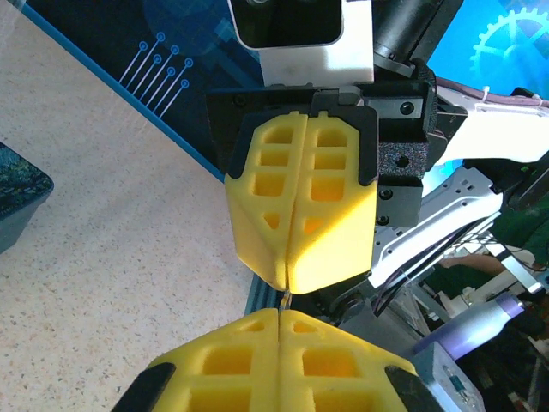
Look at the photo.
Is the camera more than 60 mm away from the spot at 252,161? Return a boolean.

True

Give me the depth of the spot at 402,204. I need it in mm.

161

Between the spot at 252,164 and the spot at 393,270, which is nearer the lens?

spot at 252,164

